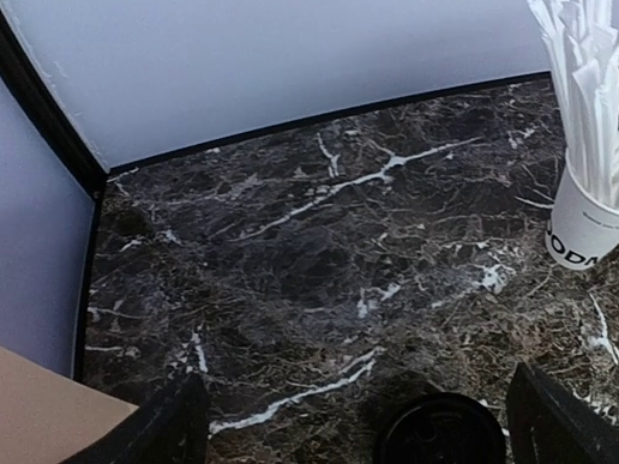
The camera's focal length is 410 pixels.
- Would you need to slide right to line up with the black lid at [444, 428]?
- Yes.
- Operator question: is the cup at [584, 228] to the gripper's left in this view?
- No.
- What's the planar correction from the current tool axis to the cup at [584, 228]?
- Right 17.8cm, down 6.2cm.
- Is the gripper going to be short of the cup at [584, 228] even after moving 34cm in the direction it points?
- No.
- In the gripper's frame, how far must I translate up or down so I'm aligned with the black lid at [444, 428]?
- Down 17.6cm.
